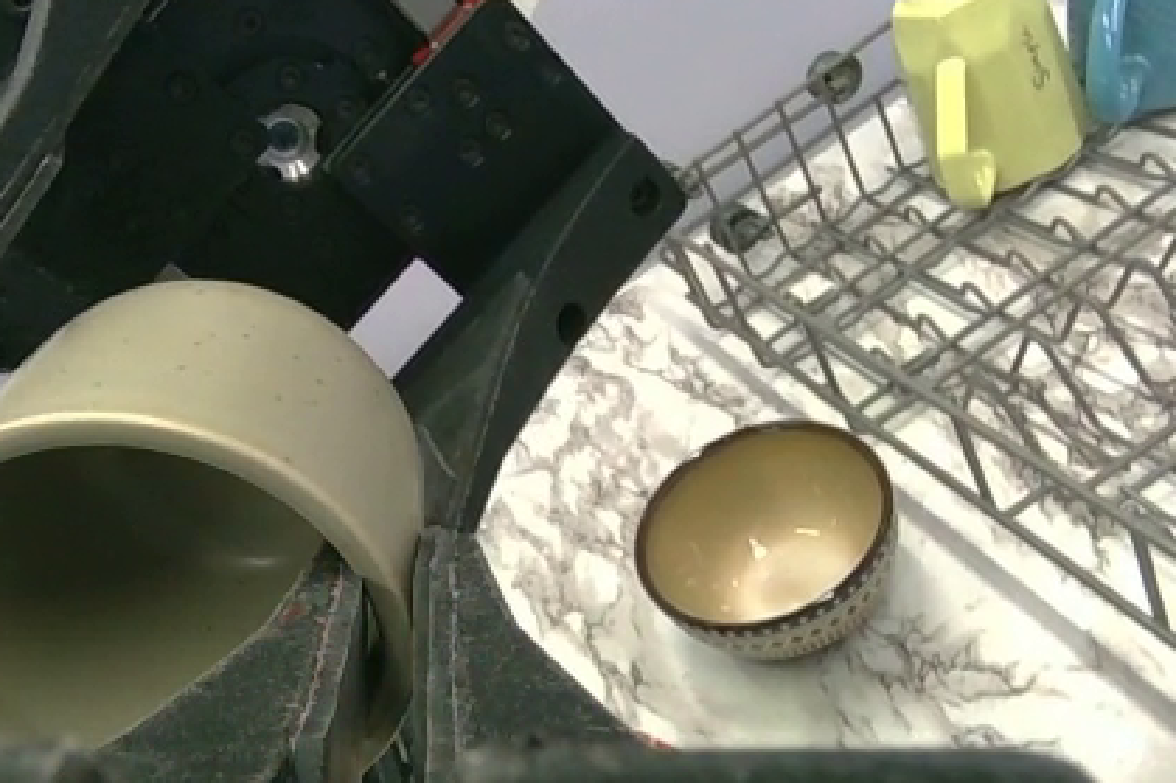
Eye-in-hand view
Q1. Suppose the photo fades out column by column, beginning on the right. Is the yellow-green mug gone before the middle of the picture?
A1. yes

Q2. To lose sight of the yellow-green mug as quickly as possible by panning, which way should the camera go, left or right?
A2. left

